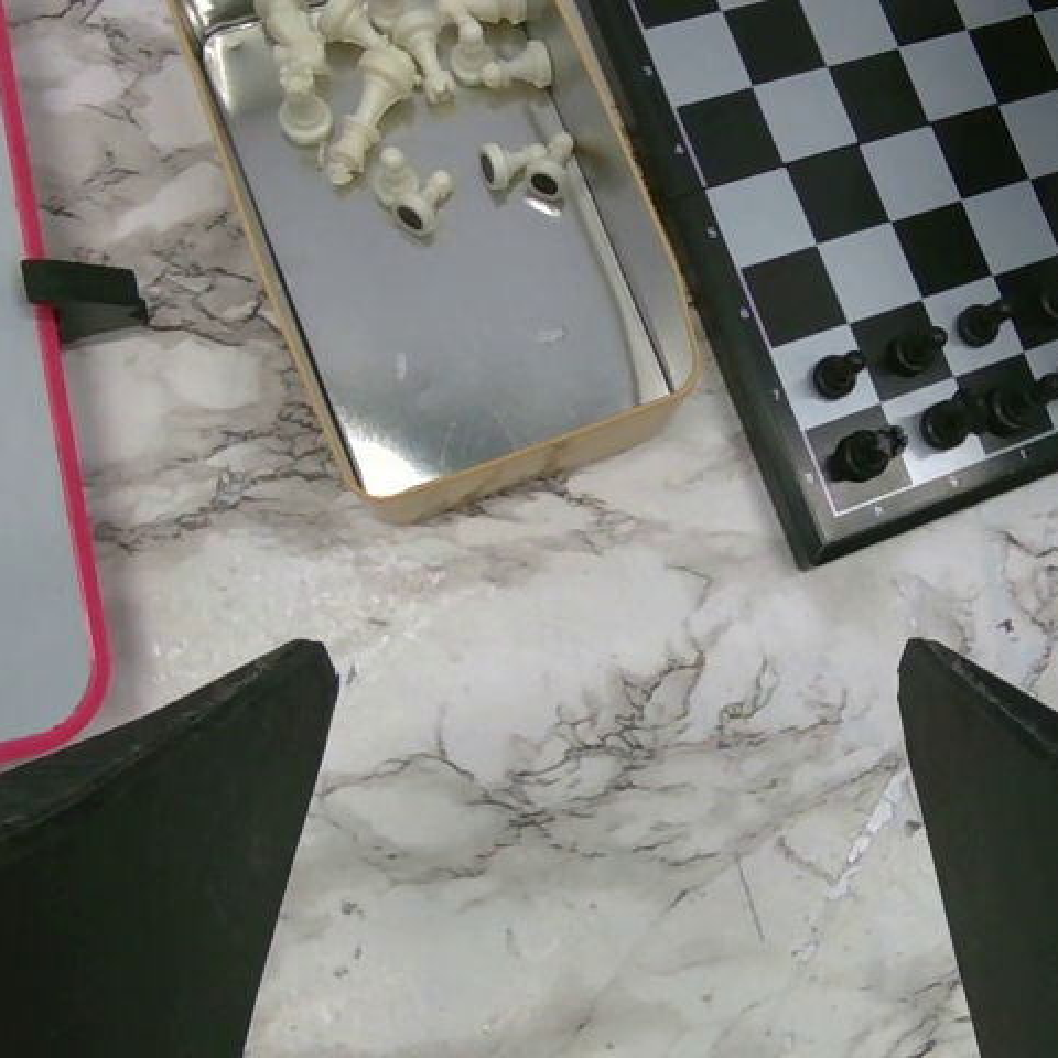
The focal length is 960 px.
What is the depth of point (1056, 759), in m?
0.095
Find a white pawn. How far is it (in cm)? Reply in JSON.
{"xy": [530, 67], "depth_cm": 34.4}
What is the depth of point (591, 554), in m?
0.340
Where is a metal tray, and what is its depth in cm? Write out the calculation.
Position in the image: (483, 340)
Endpoints: (265, 271), (621, 135)
Apparent size = sqrt((621 - 265)^2 + (271 - 135)^2) = 381 px
True size ≈ 13.1 cm
Distance = focal length * true size / apparent size = 960 * 13.1 / 381 = 33.0 cm
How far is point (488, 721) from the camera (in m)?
0.326
